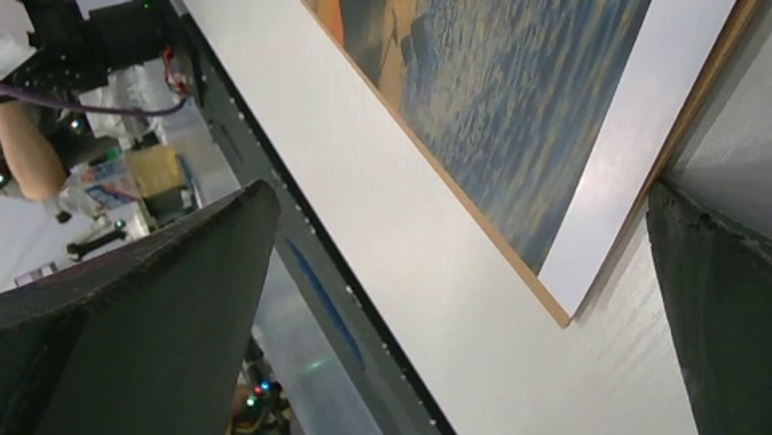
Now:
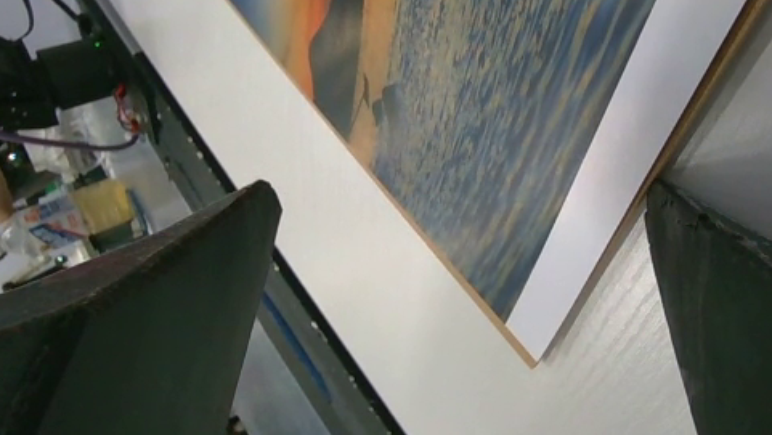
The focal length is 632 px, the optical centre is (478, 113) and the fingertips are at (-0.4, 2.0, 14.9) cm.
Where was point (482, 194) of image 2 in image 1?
[513, 129]
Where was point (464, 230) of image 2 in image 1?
[494, 173]
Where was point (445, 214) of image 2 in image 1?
[475, 157]
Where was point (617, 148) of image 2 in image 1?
[656, 82]
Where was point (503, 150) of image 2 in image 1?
[534, 75]
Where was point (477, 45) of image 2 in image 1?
out of view
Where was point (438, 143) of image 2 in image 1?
[467, 77]
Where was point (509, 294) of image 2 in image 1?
[541, 243]
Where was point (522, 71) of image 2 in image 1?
out of view
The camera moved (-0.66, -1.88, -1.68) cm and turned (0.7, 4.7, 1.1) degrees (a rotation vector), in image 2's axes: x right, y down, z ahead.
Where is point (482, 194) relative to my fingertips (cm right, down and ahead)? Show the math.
Same point in image 1: (513, 129)
Lens distortion: small
Corrected for the turn = (513, 129) rotated by (-0.7, -4.7, -1.1) degrees = (461, 137)
Shift in y = 137 - 194 = -57 px
Pixels from centre = 137 - 113 = 24 px
Depth = (focal length * move down - pixels from centre * move ahead) / shift = (632 * (-1.88) - 24 * (-1.68)) / (-57) = (-1188.16 - (-40.32)) / (-57) = -1147.84 / (-57) = 20.1 cm
Right of the camera = (x - centre x) * depth / focal length = (482 - 478) * 20.1 / 632 = 0.1 cm
Down from the camera = (y - centre y) * depth / focal length = (194 - 113) * 20.1 / 632 = 2.6 cm
From the fingertips = (right, down, depth) - fingertips = (0.1, 2.6, 20.1) - (-0.4, 2.0, 14.9) = (0.5, 0.6, 5.2) cm
Is that point where the fingertips would close? no
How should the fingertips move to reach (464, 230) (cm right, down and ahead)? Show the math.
Same point in image 1: (494, 173)
Lens distortion: small
Corrected for the turn = (494, 173) rotated by (-0.7, -4.7, -1.1) degrees = (443, 181)
Shift in y = 181 - 230 = -49 px
Pixels from centre = 181 - 113 = 68 px
Depth = (focal length * move down - pixels from centre * move ahead) / shift = (632 * (-1.88) - 68 * (-1.68)) / (-49) = (-1188.16 - (-114.24)) / (-49) = -1073.92 / (-49) = 21.9 cm
Right of the camera = (x - centre x) * depth / focal length = (464 - 478) * 21.9 / 632 = -0.5 cm
Down from the camera = (y - centre y) * depth / focal length = (230 - 113) * 21.9 / 632 = 4.1 cm
From the fingertips = (right, down, depth) - fingertips = (-0.5, 4.1, 21.9) - (-0.4, 2.0, 14.9) = (-0.1, 2.1, 7.0) cm
Is that point where the fingertips would close? no
